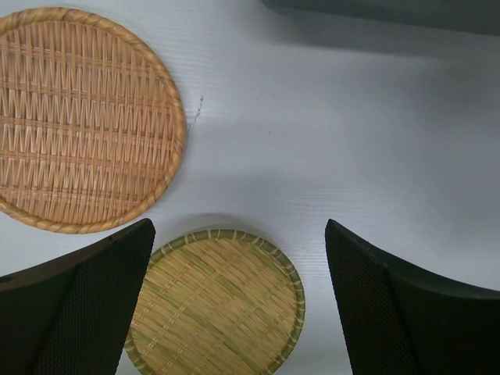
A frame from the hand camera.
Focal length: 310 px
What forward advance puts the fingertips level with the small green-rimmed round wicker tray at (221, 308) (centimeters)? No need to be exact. 2 centimeters
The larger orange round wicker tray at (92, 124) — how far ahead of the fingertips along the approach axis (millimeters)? 122 millimeters
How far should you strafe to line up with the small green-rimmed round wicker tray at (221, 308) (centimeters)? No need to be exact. left by 2 centimeters
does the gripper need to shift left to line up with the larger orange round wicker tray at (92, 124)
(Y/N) Y
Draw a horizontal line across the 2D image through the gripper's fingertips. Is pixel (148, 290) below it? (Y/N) Y
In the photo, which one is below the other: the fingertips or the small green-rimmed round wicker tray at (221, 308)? the small green-rimmed round wicker tray at (221, 308)
